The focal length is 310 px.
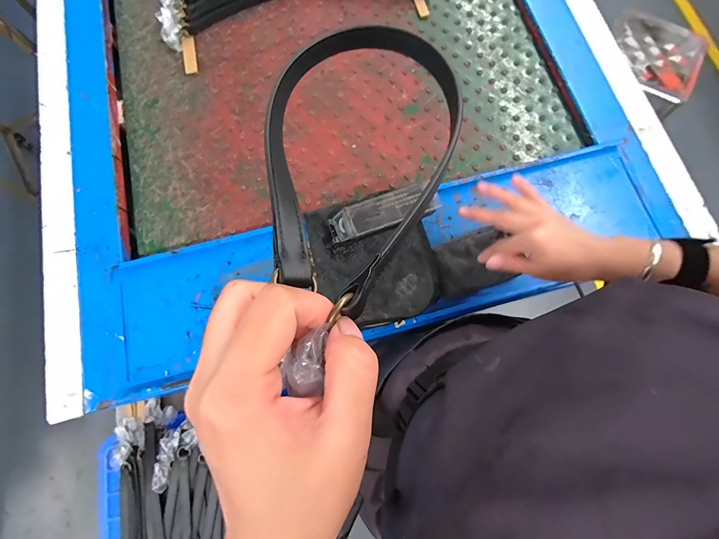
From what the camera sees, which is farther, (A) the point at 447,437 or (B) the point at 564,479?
(A) the point at 447,437

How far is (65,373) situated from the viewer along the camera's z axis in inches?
18.06

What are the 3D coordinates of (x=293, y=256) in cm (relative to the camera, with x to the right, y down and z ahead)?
(-3.1, -0.6, 14.7)

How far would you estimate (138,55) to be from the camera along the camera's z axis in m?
0.618

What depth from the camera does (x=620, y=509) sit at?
13.9 centimetres

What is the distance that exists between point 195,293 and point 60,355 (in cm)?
21.3

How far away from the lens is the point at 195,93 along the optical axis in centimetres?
59.6

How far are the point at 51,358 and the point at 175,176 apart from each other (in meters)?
0.333

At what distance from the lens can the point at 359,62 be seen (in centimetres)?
60.0

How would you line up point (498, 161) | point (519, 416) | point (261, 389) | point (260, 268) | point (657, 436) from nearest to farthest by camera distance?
point (261, 389) < point (657, 436) < point (519, 416) < point (260, 268) < point (498, 161)

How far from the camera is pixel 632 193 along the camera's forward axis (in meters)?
0.510

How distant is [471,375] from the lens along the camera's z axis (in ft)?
0.820

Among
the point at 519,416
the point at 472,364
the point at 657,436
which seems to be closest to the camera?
the point at 657,436

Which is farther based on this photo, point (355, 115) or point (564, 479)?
point (355, 115)

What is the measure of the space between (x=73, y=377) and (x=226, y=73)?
57.6 cm

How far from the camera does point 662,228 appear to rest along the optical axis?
48.9 centimetres

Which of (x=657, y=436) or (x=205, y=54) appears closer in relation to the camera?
(x=657, y=436)

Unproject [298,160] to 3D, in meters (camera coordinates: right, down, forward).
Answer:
(-0.107, -0.192, 0.552)

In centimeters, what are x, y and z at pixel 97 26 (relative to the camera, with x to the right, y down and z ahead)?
(-52.2, -48.4, 62.6)

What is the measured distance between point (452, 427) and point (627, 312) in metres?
0.145

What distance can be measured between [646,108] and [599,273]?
17.60 inches

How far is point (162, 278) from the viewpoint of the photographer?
482mm

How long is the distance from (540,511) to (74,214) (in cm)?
70.3
